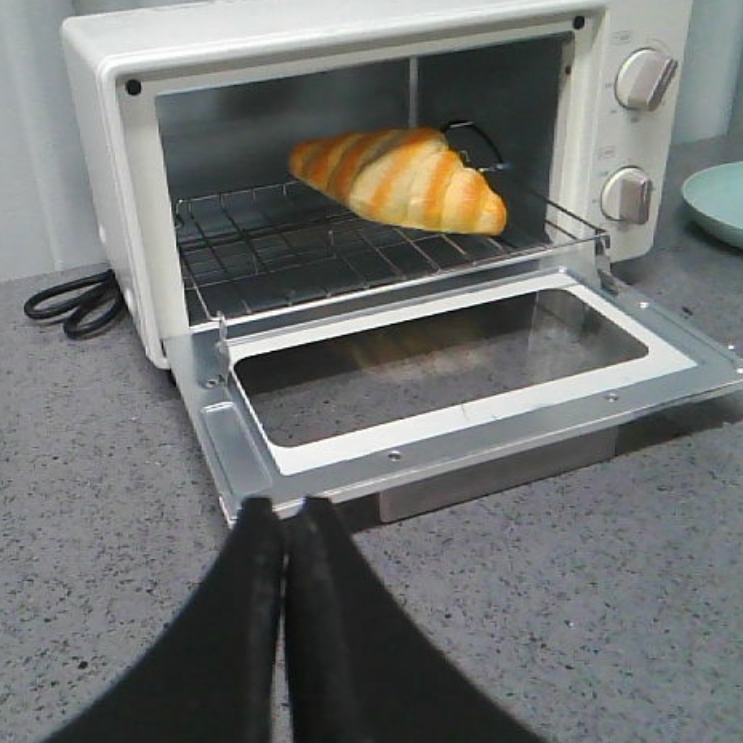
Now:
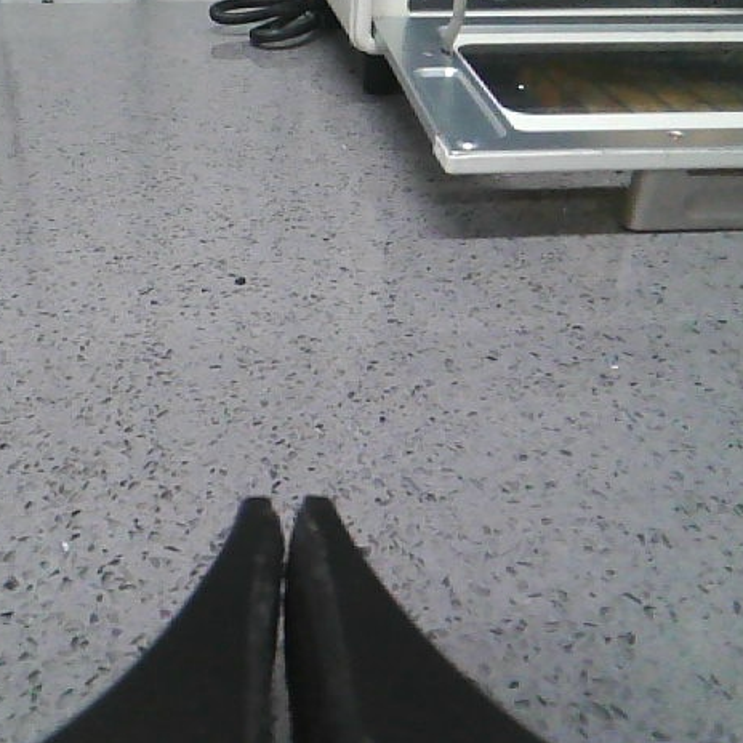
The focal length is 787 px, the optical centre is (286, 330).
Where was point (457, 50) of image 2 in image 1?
[232, 370]
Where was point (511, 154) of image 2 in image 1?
[276, 507]
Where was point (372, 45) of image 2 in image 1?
[165, 364]
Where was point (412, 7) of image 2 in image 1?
[193, 320]
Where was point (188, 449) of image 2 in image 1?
out of view
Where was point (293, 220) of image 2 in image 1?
[122, 572]
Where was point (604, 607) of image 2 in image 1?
out of view
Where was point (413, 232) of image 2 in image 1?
hidden
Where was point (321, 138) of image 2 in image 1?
[137, 457]
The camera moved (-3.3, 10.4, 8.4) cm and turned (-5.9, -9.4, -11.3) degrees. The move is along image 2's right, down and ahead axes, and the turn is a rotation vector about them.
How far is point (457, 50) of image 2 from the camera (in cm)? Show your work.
Same point in image 1: (232, 370)
Lens distortion: small
Without the rotation = (232, 370) rotated by (5.9, 9.4, 11.3) degrees = (362, 291)
Parallax in y = 291 - 50 = 241 px
Pixels from centre = 291 - 330 = -39 px
Depth = (focal length * move down - pixels from centre * move ahead) / parallax = (787 * 10.4 - (-39) * 8.4) / 241 = (8184.8 - (-327.6)) / 241 = 8512.4 / 241 = 35.3 cm
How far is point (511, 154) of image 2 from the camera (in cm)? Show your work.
Same point in image 1: (276, 507)
Lens distortion: small
Without the rotation = (276, 507) rotated by (5.9, 9.4, 11.3) degrees = (378, 432)
Parallax in y = 432 - 154 = 278 px
Pixels from centre = 432 - 330 = 102 px
Depth = (focal length * move down - pixels from centre * move ahead) / parallax = (787 * 10.4 - 102 * 8.4) / 278 = (8184.8 - 856.8) / 278 = 7328 / 278 = 26.4 cm
